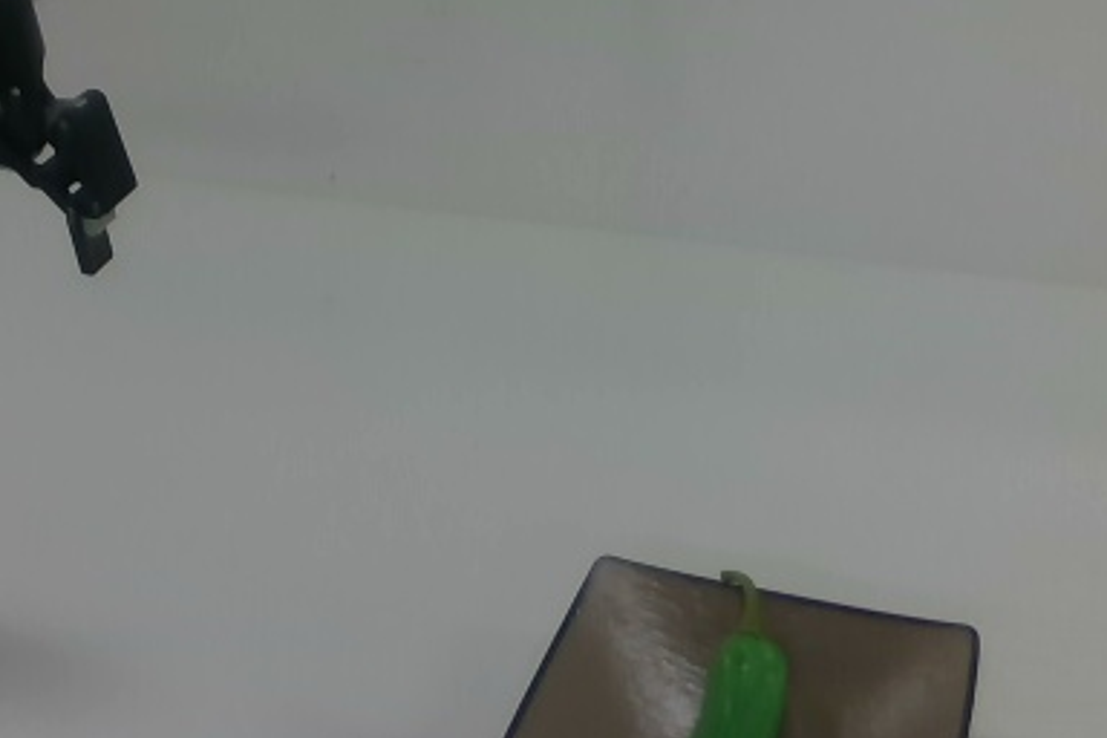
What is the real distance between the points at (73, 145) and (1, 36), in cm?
6.4
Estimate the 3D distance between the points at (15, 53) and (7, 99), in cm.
2.7
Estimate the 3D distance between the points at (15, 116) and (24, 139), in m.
0.01
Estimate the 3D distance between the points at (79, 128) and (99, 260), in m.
0.09
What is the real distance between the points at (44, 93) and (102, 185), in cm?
5.6
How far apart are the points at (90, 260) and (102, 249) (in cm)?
1.0
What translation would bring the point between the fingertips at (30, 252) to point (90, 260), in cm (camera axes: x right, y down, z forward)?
3.9, 0.5, -3.1
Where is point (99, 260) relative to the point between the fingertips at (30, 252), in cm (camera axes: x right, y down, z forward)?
4.4, 0.5, -3.4
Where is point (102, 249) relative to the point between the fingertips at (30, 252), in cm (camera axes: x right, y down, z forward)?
4.6, -0.1, -3.6
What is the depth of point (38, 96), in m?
0.89
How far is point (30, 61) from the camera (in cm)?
88.0
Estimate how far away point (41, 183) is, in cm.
90.0
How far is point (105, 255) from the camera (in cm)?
93.1
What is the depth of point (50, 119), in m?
0.89
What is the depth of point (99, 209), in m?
0.90
